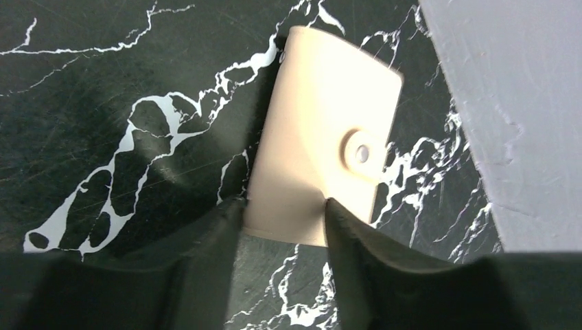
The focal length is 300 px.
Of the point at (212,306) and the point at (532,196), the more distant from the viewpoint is the point at (532,196).
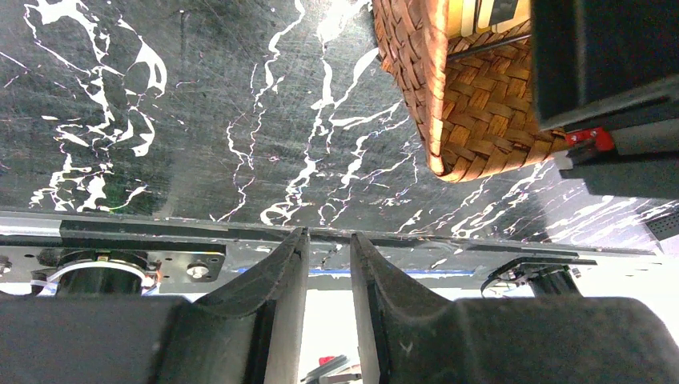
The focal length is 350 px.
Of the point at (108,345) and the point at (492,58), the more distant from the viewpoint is the point at (492,58).
